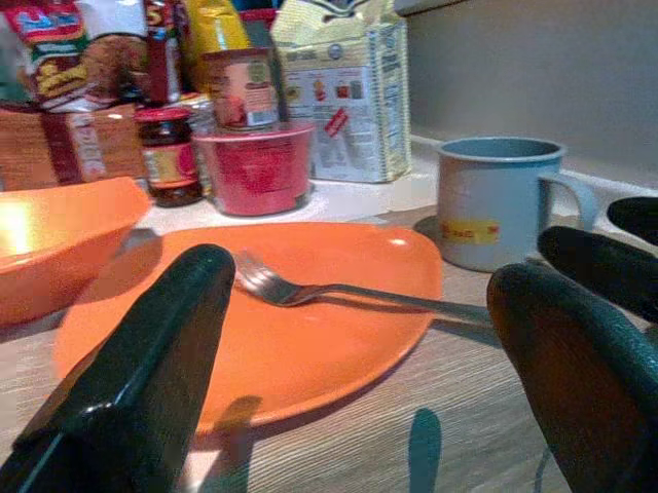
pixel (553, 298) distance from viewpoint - 7.7 centimetres.
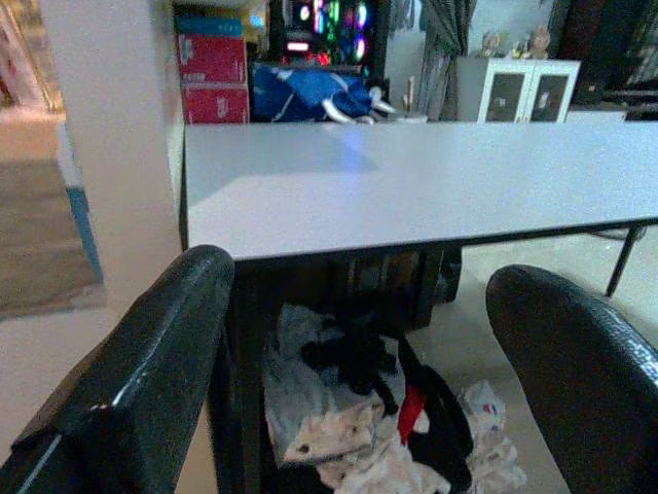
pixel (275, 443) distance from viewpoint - 74.6 centimetres.
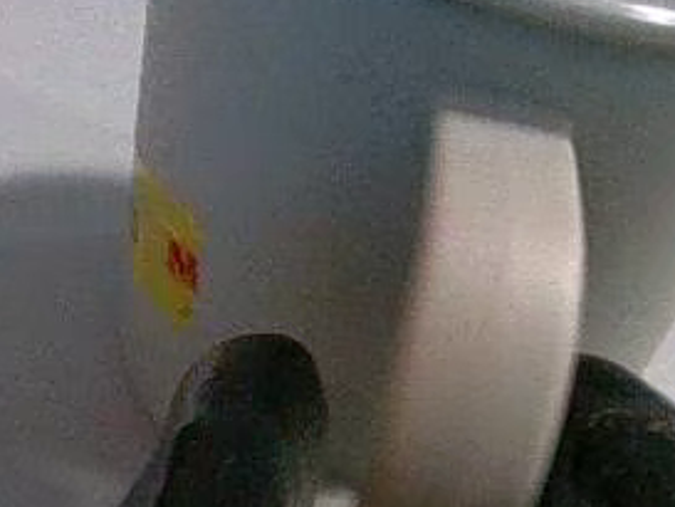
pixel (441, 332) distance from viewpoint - 8.0 centimetres.
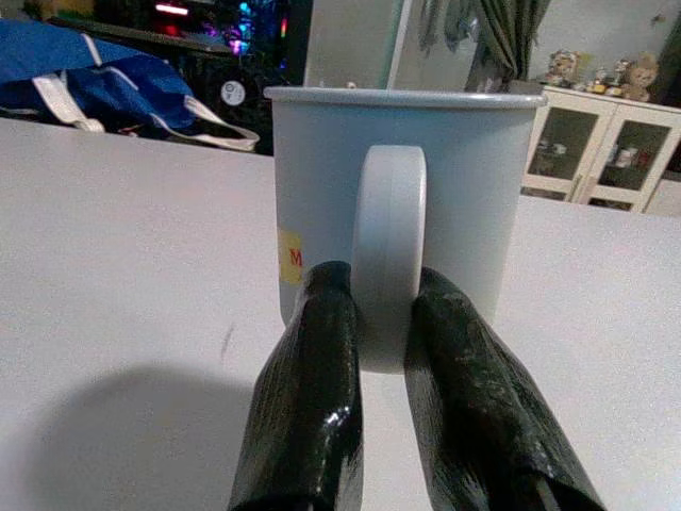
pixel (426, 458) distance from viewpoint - 7.0 centimetres.
